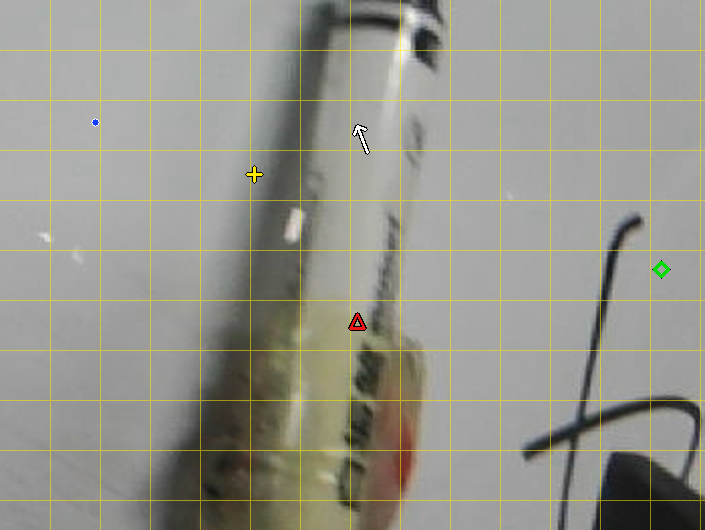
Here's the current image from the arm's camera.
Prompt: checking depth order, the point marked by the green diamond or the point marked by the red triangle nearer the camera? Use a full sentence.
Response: Between the point marked by the green diamond and the point marked by the red triangle, the one more in the foreground is the point marked by the red triangle.

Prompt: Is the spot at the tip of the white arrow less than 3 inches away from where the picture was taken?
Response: nope

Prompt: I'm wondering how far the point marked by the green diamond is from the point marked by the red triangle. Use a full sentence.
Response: The straight-line distance between the point marked by the red triangle and the point marked by the green diamond is 3.8 inches.

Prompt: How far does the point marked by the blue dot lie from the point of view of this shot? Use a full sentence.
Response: The camera is separated from the point marked by the blue dot by 5.1 inches.

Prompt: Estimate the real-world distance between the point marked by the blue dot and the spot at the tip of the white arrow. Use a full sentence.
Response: The real-world distance between the point marked by the blue dot and the spot at the tip of the white arrow is approximately 1.4 inches.

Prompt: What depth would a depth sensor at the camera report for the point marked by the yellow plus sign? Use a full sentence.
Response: Measured from the camera, the point marked by the yellow plus sign is 5.7 inches away.

